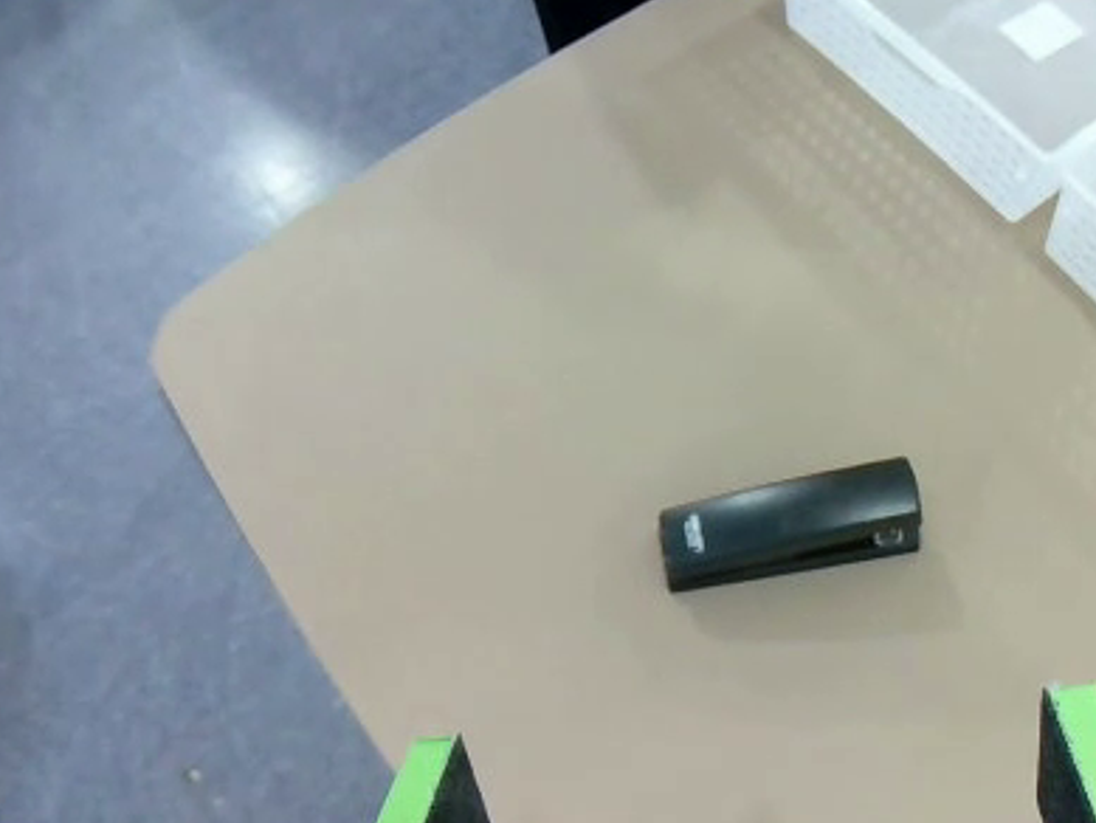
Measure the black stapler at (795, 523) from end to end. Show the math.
True size ≈ 11.4 cm
Endpoints: (660, 548), (920, 502)
Size in the image = √((920 - 660)² + (548 - 502)²) = 264 px
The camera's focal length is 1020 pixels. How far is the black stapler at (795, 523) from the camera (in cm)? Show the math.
Depth = focal length × true size / size in the image = 1020 × 11.4 / 264 = 44.0 cm
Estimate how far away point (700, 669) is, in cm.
45.6
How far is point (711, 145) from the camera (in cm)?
56.4
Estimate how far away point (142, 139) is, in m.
1.777
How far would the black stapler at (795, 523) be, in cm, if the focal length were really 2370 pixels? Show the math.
Depth = focal length × true size / size in the image = 2370 × 11.4 / 264 = 102.3 cm
